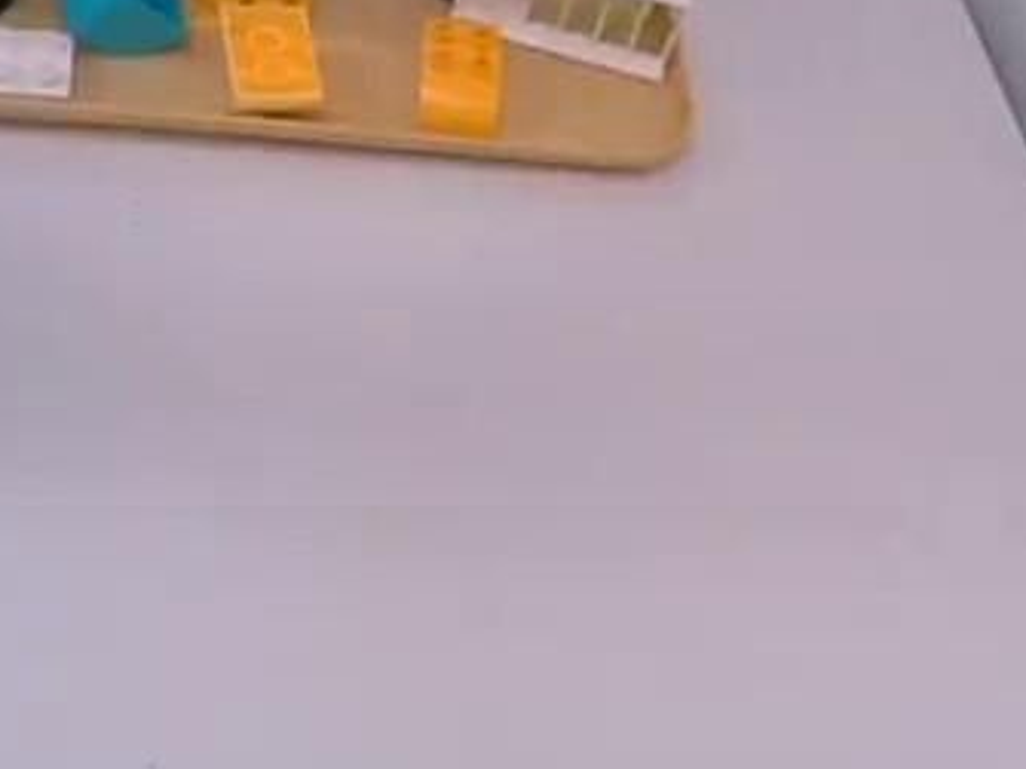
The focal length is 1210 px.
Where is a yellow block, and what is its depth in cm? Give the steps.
Position in the image: (460, 84)
Edge pixels: (421, 78), (500, 78)
Apparent size = 500 - 421 = 79 px
Physical size ≈ 3.1 cm
Depth = focal length × physical size / apparent size = 1210 × 3.1 / 79 = 47.5 cm
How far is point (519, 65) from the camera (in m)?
0.518
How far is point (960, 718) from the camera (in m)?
0.422
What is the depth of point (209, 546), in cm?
37.5
